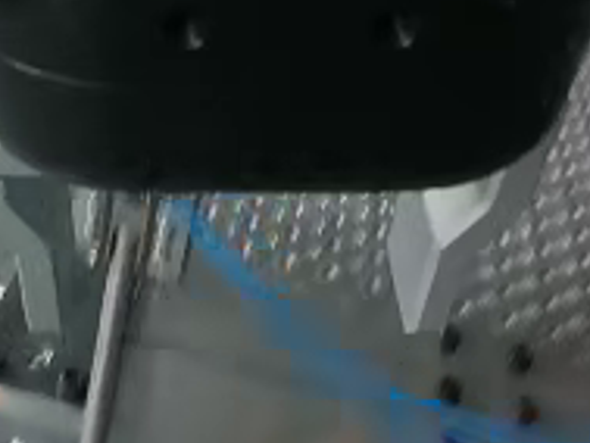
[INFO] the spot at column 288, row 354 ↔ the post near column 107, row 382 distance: 5 inches.
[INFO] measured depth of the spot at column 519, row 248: 19 inches.
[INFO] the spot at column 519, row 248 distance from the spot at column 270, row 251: 5 inches.
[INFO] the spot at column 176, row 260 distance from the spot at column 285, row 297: 2 inches.
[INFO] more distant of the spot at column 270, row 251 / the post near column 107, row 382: The spot at column 270, row 251.
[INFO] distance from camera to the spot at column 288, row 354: 15 inches.
